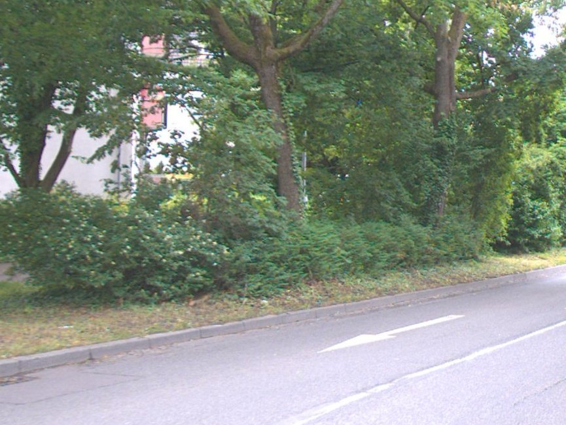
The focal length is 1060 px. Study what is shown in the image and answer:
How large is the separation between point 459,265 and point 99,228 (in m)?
11.2

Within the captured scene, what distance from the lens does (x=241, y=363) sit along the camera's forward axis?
11.1 metres

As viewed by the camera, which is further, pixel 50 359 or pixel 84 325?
pixel 84 325

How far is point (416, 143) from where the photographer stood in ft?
80.8

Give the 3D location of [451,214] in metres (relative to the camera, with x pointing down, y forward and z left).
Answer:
(0.05, 23.70, -3.81)

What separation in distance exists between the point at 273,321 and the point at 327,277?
323 cm

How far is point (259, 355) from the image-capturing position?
38.0 ft

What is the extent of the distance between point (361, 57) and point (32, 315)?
9.04 m

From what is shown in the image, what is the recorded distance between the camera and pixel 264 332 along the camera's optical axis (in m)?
13.7

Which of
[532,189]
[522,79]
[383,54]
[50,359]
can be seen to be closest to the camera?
[50,359]

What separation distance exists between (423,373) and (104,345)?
3.59 metres

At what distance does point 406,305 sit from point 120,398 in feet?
31.1

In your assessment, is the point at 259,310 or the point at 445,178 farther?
the point at 445,178

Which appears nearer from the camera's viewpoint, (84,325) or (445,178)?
(84,325)

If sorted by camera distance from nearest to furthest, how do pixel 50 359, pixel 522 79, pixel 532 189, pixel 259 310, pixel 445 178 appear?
pixel 50 359 < pixel 259 310 < pixel 445 178 < pixel 522 79 < pixel 532 189

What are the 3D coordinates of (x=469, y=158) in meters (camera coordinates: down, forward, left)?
(-1.30, 26.39, -4.70)

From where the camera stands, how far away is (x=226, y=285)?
1575cm

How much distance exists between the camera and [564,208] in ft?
116

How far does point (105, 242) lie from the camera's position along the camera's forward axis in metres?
14.3

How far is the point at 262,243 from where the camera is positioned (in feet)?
52.9

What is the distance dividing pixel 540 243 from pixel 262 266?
18035 mm

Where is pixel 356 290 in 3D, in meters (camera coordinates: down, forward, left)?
(1.26, 17.95, -1.26)

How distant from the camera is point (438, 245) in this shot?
22756 millimetres
